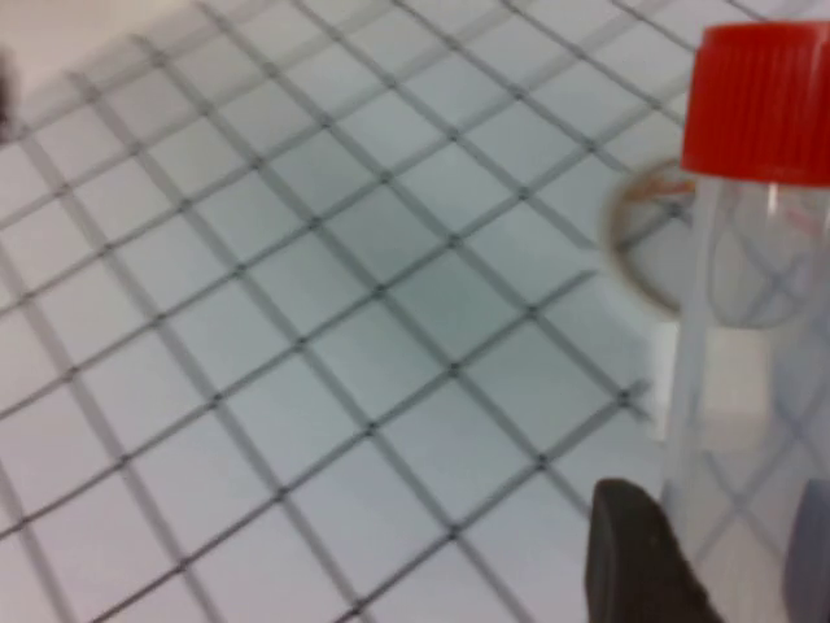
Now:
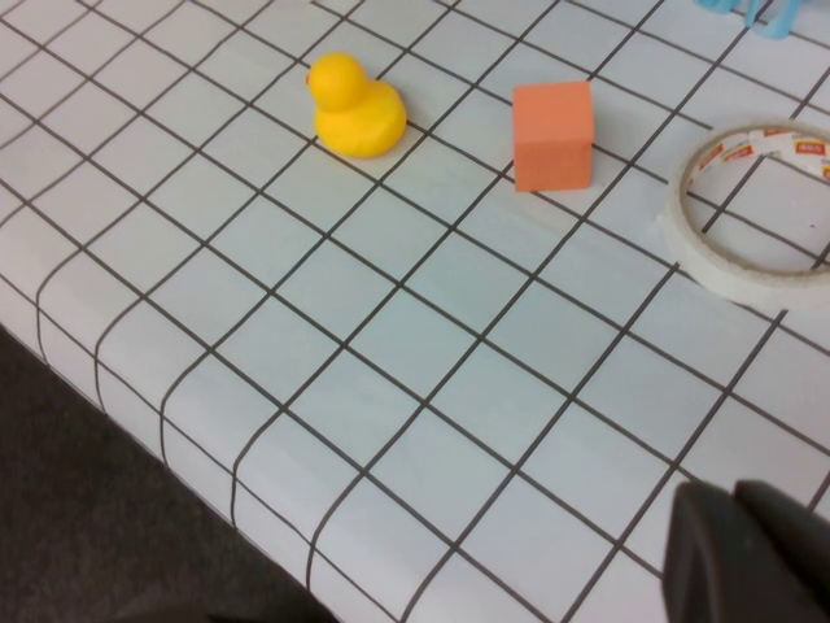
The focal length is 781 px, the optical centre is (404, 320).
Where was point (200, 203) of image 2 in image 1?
out of view
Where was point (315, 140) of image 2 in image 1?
out of view
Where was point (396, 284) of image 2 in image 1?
out of view
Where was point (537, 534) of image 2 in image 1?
out of view
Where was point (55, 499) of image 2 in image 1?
out of view
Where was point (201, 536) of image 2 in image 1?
out of view
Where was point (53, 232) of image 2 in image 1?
out of view
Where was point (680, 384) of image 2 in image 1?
out of view
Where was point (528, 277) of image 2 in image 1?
out of view
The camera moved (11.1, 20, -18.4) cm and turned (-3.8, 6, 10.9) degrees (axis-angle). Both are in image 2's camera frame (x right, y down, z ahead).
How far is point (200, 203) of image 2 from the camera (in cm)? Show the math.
Same point in image 1: out of view, so can't triangulate
Estimated depth ~ 41.0 cm
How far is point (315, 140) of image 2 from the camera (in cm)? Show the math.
Same point in image 1: out of view, so can't triangulate
Estimated depth ~ 42.2 cm
